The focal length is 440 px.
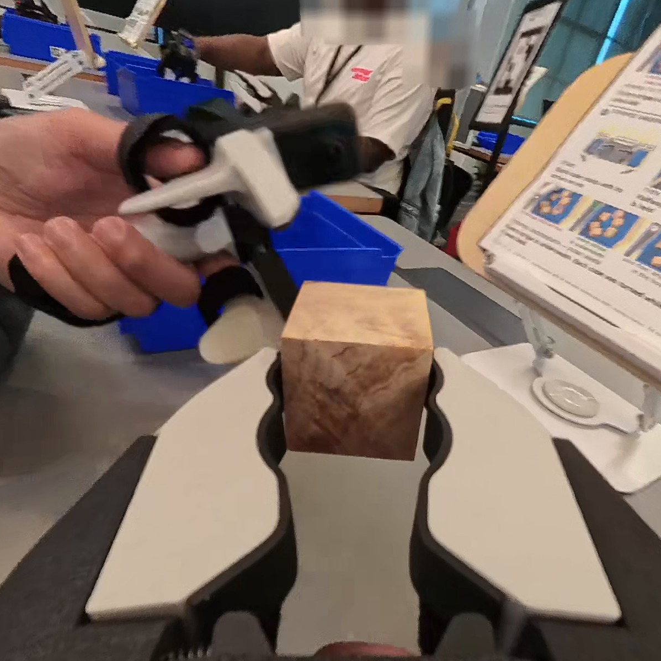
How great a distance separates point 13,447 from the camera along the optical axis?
0.310 meters

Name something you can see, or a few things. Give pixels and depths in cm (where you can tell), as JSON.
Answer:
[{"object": "grey table", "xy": [0, 488], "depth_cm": 28.0}, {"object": "blue bin", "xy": [327, 247]}, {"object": "wooden cube", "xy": [356, 373], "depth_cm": 11.4}]

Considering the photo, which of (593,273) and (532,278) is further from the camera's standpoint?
(532,278)

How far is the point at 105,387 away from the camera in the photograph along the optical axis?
37.8cm

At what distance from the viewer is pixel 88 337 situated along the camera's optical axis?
0.434 m

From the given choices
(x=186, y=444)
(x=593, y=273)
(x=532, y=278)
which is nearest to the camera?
(x=186, y=444)

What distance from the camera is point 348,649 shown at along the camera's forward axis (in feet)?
0.699

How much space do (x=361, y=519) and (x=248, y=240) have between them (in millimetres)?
198

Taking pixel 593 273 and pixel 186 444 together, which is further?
pixel 593 273

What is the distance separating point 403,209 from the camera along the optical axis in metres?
1.492

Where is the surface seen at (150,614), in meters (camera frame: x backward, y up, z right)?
(-0.058, -0.039, -0.024)

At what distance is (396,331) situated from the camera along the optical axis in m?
0.116

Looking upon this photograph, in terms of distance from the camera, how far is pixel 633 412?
47.4 centimetres

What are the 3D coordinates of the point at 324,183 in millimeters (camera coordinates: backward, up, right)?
(-299, 91, -2)

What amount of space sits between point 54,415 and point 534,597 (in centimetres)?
36.8

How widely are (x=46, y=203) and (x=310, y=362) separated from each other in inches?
7.73

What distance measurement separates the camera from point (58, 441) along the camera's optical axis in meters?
0.319

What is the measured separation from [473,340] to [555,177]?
0.706 ft
